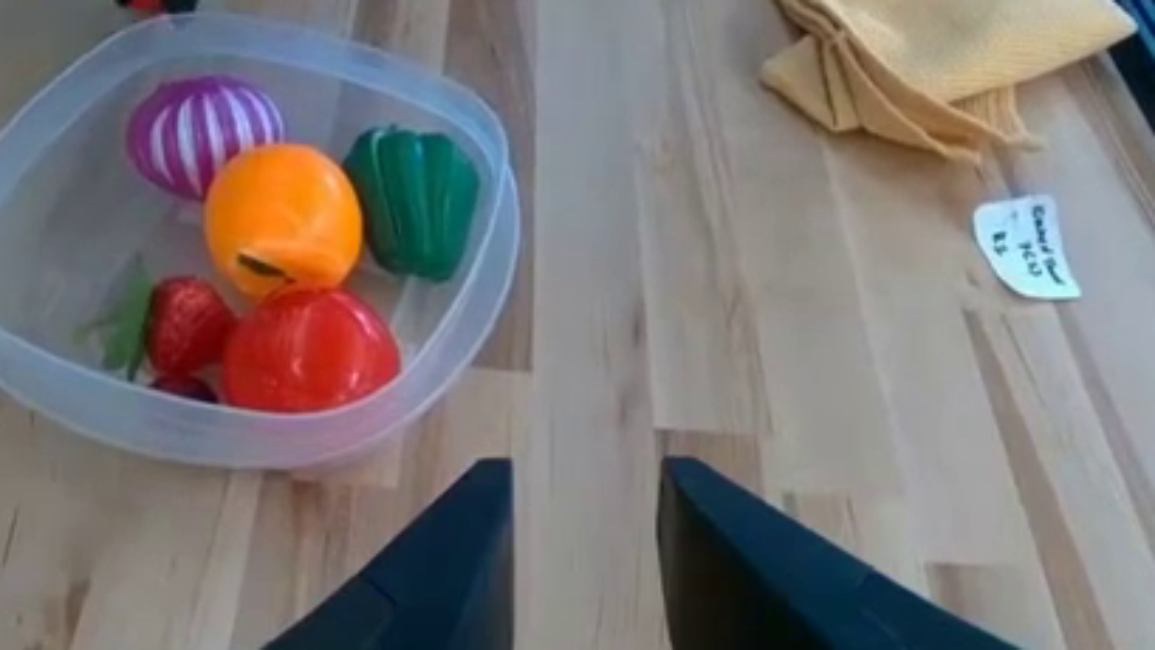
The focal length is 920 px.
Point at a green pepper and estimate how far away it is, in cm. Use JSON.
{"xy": [416, 179], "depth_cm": 32.3}
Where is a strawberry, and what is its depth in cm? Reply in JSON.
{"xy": [190, 312], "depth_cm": 29.3}
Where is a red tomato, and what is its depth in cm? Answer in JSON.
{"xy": [309, 351], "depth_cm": 27.7}
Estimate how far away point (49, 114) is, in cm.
36.6
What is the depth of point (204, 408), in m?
0.27
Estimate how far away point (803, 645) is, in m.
0.07
